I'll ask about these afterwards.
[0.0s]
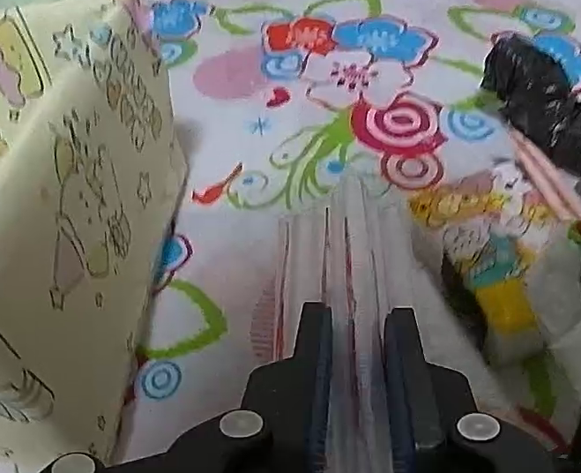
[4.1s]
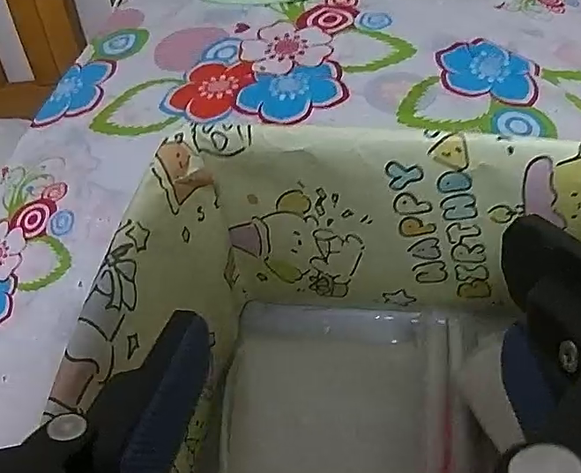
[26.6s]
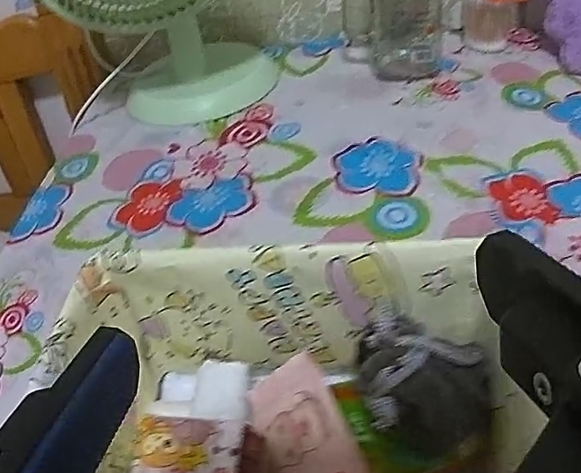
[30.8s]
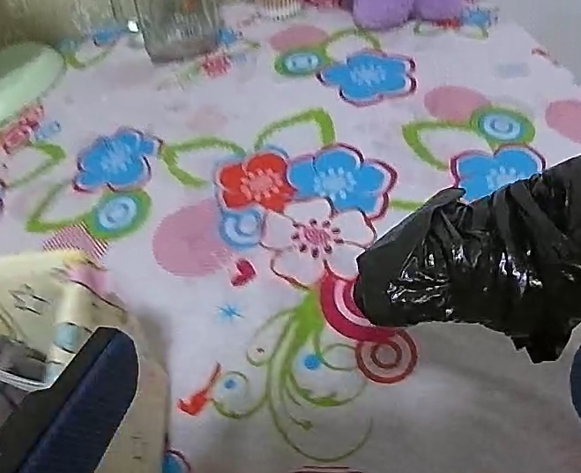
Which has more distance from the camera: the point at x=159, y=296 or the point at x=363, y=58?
The point at x=363, y=58.

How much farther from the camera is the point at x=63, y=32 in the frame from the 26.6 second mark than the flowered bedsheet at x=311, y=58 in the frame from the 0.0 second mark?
0.277 m.

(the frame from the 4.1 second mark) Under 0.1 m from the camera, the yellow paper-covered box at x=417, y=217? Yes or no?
No.

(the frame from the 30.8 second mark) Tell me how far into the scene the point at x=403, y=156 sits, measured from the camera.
0.361 m.

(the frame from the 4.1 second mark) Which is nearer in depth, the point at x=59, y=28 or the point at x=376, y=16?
The point at x=376, y=16.

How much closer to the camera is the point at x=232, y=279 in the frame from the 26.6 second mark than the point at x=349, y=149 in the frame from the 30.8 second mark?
0.134 m.

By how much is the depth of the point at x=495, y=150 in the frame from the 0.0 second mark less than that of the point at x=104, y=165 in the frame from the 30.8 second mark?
0.148 m.

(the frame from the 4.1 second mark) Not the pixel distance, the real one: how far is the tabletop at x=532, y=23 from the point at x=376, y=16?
0.129 m.

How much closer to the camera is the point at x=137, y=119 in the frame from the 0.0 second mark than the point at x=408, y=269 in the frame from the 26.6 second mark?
0.035 m.

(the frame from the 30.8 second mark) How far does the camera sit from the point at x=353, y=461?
0.222 m.

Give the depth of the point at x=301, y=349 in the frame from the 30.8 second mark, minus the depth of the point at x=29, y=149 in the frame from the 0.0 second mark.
0.141 m.

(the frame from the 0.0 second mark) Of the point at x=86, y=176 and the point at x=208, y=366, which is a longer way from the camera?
The point at x=208, y=366.

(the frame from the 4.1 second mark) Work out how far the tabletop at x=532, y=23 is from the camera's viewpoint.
0.385 m.

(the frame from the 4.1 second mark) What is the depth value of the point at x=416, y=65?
0.353 m.

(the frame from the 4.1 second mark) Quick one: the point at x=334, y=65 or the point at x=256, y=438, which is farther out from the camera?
The point at x=334, y=65.

